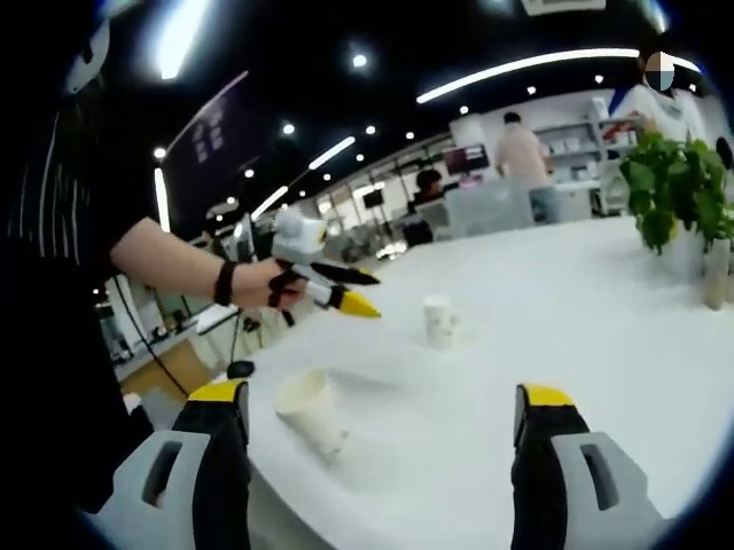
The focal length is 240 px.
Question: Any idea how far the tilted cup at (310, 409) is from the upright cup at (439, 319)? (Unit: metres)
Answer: Around 0.25 m

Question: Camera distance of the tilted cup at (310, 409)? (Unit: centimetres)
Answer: Around 20 cm

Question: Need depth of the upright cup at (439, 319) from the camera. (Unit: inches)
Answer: Around 15 in

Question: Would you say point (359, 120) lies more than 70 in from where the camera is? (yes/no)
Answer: Yes

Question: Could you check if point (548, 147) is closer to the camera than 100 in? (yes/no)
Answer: No

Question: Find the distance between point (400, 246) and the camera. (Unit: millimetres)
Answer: Around 5090 mm

